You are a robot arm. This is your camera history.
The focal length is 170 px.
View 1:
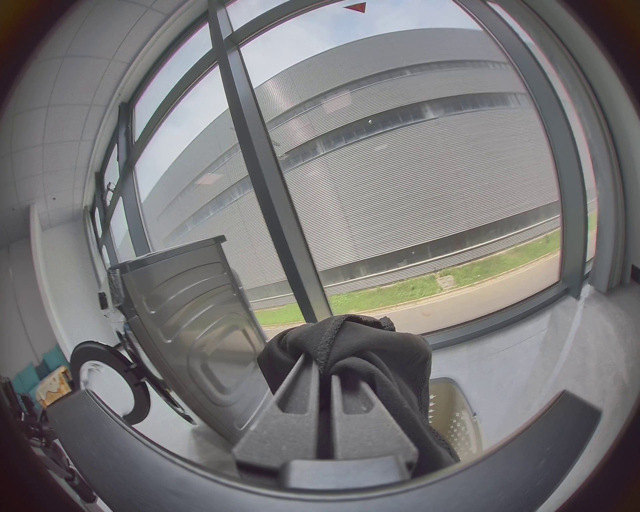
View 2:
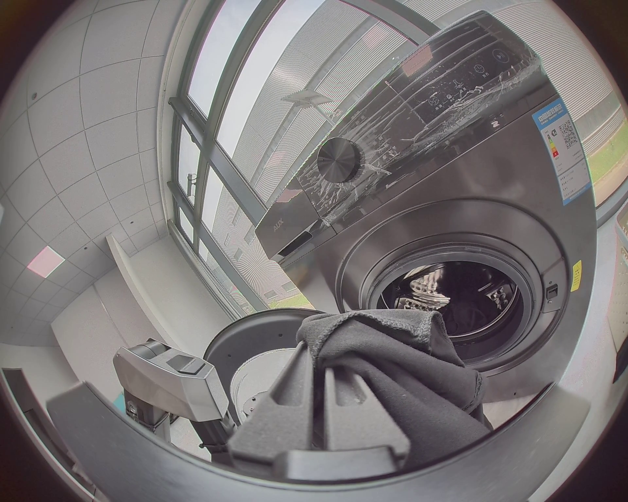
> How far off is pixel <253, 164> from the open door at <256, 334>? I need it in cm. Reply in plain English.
As the crow flies, the open door at <256, 334> to pixel <253, 164> is 127.3 centimeters.
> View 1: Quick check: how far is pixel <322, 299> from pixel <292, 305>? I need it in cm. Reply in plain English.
Pixel <292, 305> lies at a distance from pixel <322, 299> of about 19.2 centimeters.
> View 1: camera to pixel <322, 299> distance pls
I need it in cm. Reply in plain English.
From the lens, pixel <322, 299> is about 81.5 centimeters away.
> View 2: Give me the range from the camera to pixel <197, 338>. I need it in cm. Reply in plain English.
The z-distance from the camera to pixel <197, 338> is 256.4 centimeters.
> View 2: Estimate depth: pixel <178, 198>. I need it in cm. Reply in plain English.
The camera depth at pixel <178, 198> is 222.0 centimeters.
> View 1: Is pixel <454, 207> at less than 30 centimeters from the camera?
No.
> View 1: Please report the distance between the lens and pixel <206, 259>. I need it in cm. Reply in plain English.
The estimated depth of pixel <206, 259> from the camera is 49.8 centimeters.
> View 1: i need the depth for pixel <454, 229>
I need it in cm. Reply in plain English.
The picture puts pixel <454, 229> at a depth of 60.0 centimeters.
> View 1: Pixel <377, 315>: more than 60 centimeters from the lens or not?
Yes.
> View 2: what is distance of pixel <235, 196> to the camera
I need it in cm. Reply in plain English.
Pixel <235, 196> sits 125.6 centimeters from the camera.
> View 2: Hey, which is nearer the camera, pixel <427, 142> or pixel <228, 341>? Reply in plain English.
Depth-wise, of pixel <427, 142> and pixel <228, 341>, the nearer is pixel <427, 142>.
